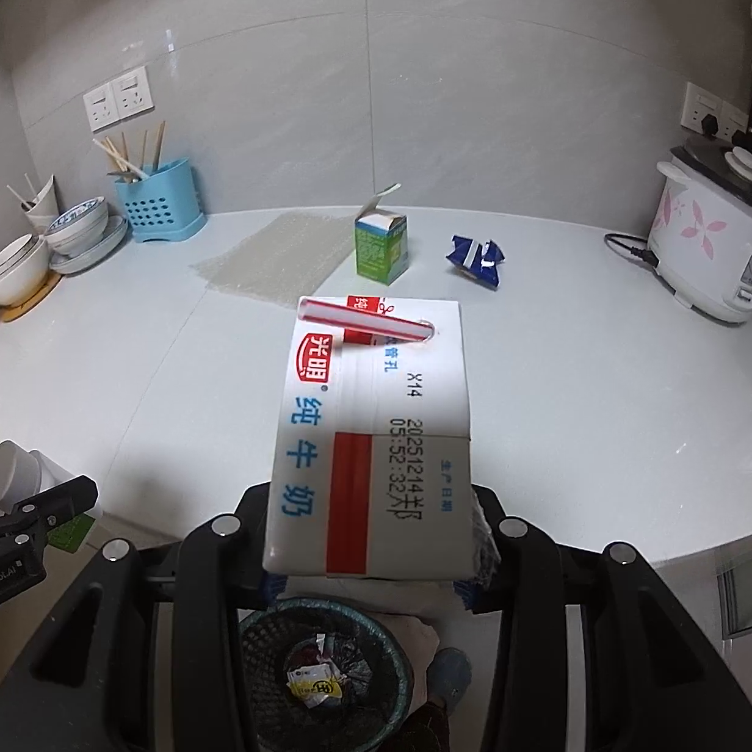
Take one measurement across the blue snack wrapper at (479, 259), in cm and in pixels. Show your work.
Actual span ≈ 5.6 cm
Edges: (452, 251), (496, 265)
Apparent span = √((496 − 452)² + (265 − 251)²) = 46 px
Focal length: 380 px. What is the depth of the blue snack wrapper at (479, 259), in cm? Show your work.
Depth = focal length × actual span ÷ apparent span = 380 × 5.6 ÷ 46 = 46.3 cm
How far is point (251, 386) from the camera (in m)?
0.348
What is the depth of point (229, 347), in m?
0.386
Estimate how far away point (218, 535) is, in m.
0.071
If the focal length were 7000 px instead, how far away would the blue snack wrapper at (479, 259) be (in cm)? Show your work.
Depth = focal length × actual span ÷ apparent span = 7000 × 5.6 ÷ 46 = 852.2 cm
